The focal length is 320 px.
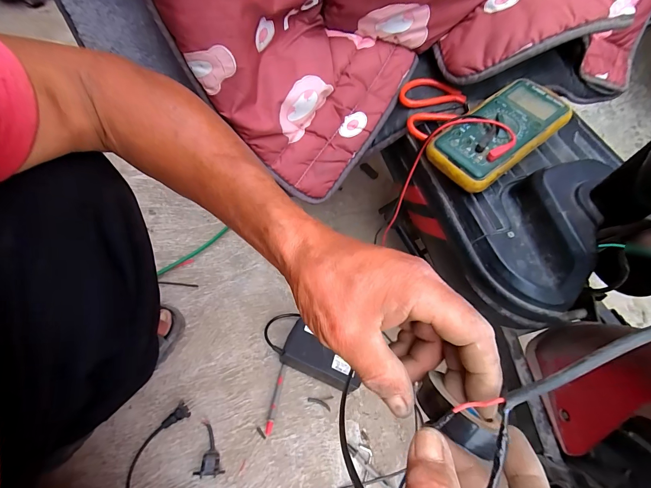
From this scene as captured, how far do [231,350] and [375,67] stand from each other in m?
0.539

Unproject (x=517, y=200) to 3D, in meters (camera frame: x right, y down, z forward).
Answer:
(0.240, -0.055, 0.396)

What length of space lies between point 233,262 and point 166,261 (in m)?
0.134

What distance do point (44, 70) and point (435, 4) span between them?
0.440 meters

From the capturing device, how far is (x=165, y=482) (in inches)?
19.10

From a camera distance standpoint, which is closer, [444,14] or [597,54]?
[444,14]

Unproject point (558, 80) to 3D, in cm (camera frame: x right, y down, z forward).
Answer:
(38.2, -26.8, 52.0)

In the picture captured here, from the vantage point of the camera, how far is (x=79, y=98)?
23.5cm

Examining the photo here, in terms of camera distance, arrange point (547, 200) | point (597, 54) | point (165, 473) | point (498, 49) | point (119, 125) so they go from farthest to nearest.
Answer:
point (597, 54) → point (165, 473) → point (498, 49) → point (547, 200) → point (119, 125)

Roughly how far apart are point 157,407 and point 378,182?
73.0 cm

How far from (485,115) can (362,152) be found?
6.96 inches

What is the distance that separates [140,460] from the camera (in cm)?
49.2

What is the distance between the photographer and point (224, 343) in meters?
0.600

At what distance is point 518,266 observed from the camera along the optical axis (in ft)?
1.183

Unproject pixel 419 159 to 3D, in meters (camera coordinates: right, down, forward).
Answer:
(0.136, -0.122, 0.457)

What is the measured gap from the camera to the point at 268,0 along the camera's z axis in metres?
0.348

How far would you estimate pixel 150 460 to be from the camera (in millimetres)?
494

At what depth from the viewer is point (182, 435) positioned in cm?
51.8

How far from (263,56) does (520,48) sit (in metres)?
0.325

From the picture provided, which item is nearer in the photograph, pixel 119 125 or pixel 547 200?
pixel 119 125

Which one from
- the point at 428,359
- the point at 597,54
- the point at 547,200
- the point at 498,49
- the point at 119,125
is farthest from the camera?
the point at 597,54

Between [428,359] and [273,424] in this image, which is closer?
[428,359]

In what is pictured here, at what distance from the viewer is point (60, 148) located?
22.5cm
